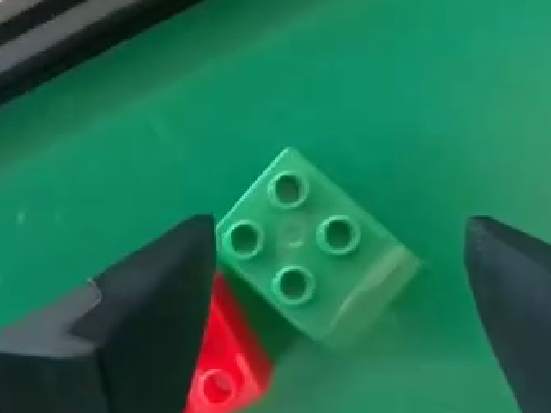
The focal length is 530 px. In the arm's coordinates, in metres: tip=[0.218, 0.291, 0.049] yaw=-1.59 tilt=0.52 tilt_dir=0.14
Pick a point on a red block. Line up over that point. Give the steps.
Red block: pixel (221, 368)
Going straight down, the gripper lands at: (343, 237)
Error right in the image ~ -0.030 m
Error up in the image ~ -0.032 m
Image right, in the arm's axes = (cos(yaw), sin(yaw)) = (cos(-1.59), sin(-1.59)) = (-0.019, -1.000)
Image up, in the arm's axes = (-sin(yaw), cos(yaw)) = (1.000, -0.019)
Move = error right * image right + error up * image up = -0.030 * (-0.019, -1.000) + (-0.032) * (1.000, -0.019) = (-0.031, 0.031) m
New position = tip + move = (0.218, 0.291) + (-0.031, 0.031) = (0.187, 0.322) m
Distance to move = sqrt((-0.031)**2 + 0.031**2) = 0.044 m
Lined up already (within 0.02 m)? 0.044 >= 0.02, so no
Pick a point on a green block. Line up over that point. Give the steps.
Green block: pixel (298, 244)
Going straight down, the gripper lands at: (343, 237)
Error right in the image ~ -0.011 m
Error up in the image ~ -0.001 m
Image right, in the arm's axes = (cos(yaw), sin(yaw)) = (cos(-1.59), sin(-1.59)) = (-0.019, -1.000)
Image up, in the arm's axes = (-sin(yaw), cos(yaw)) = (1.000, -0.019)
Move = error right * image right + error up * image up = -0.011 * (-0.019, -1.000) + (-0.001) * (1.000, -0.019) = (-0.001, 0.011) m
New position = tip + move = (0.218, 0.291) + (-0.001, 0.011) = (0.217, 0.302) m
Distance to move = sqrt((-0.001)**2 + 0.011**2) = 0.011 m
Lined up already (within 0.02 m)? 0.011 < 0.02, so yes
